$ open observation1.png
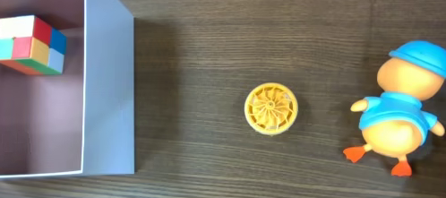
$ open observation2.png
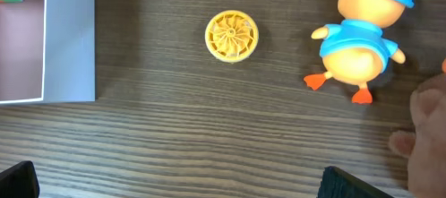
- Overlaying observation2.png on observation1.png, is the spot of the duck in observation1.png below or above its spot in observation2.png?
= below
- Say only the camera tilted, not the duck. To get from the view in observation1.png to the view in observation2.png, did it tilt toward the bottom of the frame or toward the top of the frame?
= toward the bottom of the frame
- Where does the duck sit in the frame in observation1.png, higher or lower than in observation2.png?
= lower
